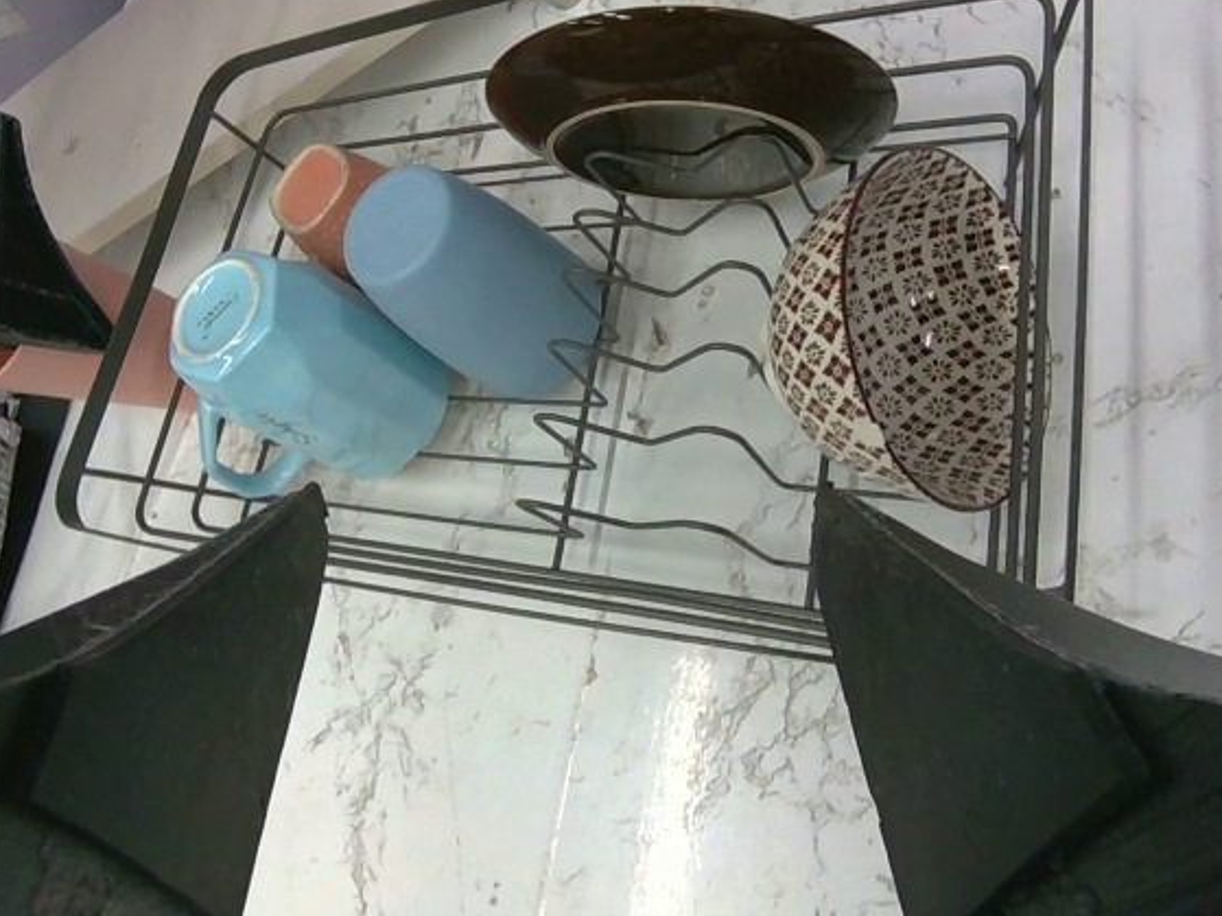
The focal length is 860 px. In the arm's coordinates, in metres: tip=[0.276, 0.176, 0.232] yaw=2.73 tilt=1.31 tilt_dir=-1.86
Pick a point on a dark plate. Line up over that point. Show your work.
Dark plate: at (665, 101)
Where the gripper would land: (785, 631)
Error right in the image ≈ -0.006 m
Error up in the image ≈ 0.170 m
Image right, in the arm's axes = (cos(yaw), sin(yaw)) = (cos(2.73), sin(2.73)) = (-0.916, 0.400)
Image up, in the arm's axes = (-sin(yaw), cos(yaw)) = (-0.400, -0.916)
Move = error right × image right + error up × image up = -0.006 × (-0.916, 0.400) + 0.170 × (-0.400, -0.916) = (-0.063, -0.158) m
Target = tip + move = (0.276, 0.176) + (-0.063, -0.158) = (0.213, 0.018) m
Length of the move = √((-0.063)² + (-0.158)²) = 0.170 m
Lined up before moving (within 0.02 m)? 0.170 ≥ 0.02, so no
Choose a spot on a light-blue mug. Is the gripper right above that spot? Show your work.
Light-blue mug: at (283, 348)
Where the gripper would land: (785, 631)
Error right in the image ≈ -0.172 m
Error up in the image ≈ 0.114 m
Image right, in the arm's axes = (cos(yaw), sin(yaw)) = (cos(2.73), sin(2.73)) = (-0.916, 0.400)
Image up, in the arm's axes = (-sin(yaw), cos(yaw)) = (-0.400, -0.916)
Move = error right × image right + error up × image up = -0.172 × (-0.916, 0.400) + 0.114 × (-0.400, -0.916) = (0.112, -0.173) m
Target = tip + move = (0.276, 0.176) + (0.112, -0.173) = (0.388, 0.003) m
Length of the move = √(0.112² + (-0.173)²) = 0.206 m
Lined up (within 0.02 m)? 0.206 ≥ 0.02, so no
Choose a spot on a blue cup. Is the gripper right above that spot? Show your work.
Blue cup: at (486, 291)
Where the gripper would land: (785, 631)
Error right in the image ≈ -0.093 m
Error up in the image ≈ 0.132 m
Image right, in the arm's axes = (cos(yaw), sin(yaw)) = (cos(2.73), sin(2.73)) = (-0.916, 0.400)
Image up, in the arm's axes = (-sin(yaw), cos(yaw)) = (-0.400, -0.916)
Move = error right × image right + error up × image up = -0.093 × (-0.916, 0.400) + 0.132 × (-0.400, -0.916) = (0.032, -0.158) m
Target = tip + move = (0.276, 0.176) + (0.032, -0.158) = (0.308, 0.018) m
Length of the move = √(0.032² + (-0.158)²) = 0.161 m
Lined up (within 0.02 m)? 0.161 ≥ 0.02, so no
